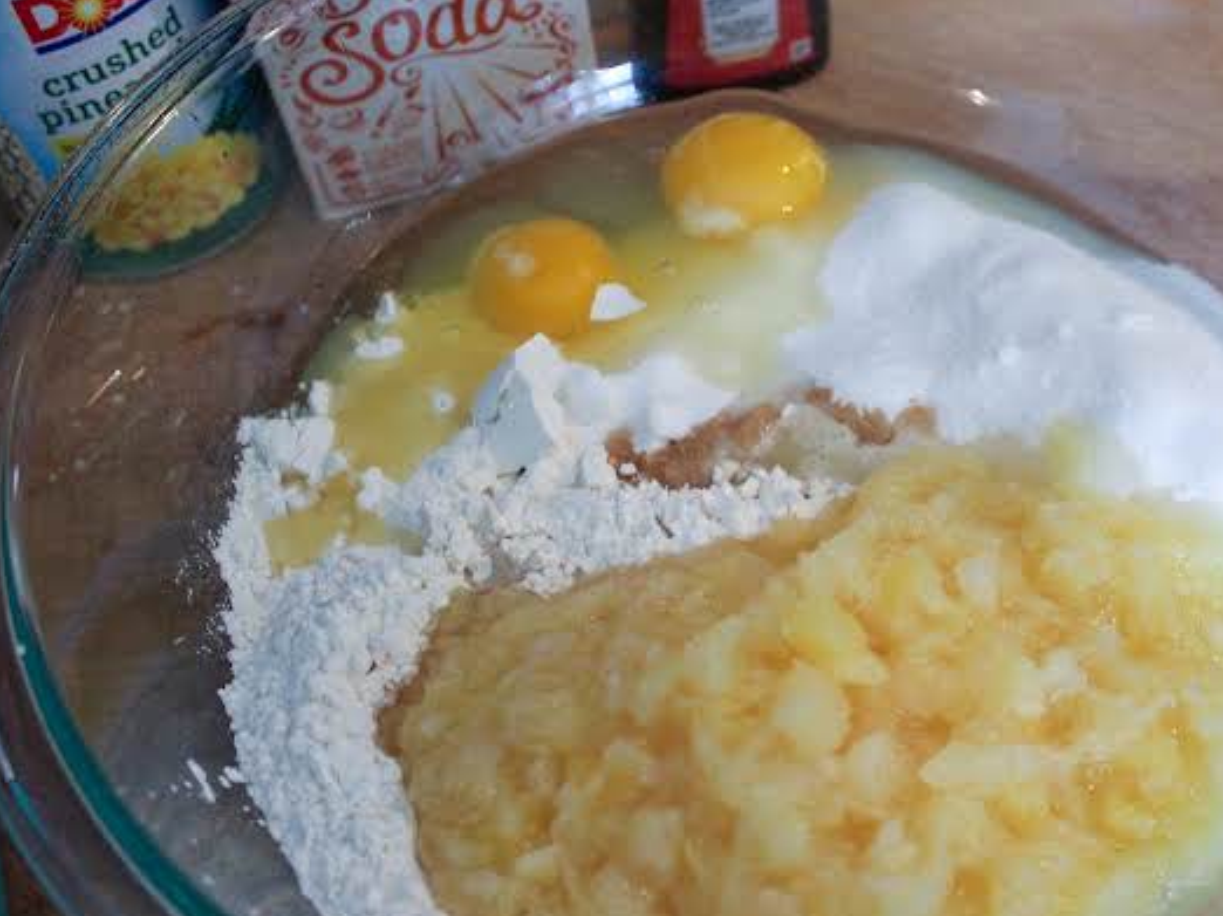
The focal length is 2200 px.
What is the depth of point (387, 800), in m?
0.46
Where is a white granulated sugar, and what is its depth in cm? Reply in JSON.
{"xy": [1064, 352], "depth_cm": 52.5}
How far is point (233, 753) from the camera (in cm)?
48.1
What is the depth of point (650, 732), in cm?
46.0
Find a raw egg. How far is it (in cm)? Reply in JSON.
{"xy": [741, 174], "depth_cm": 56.2}
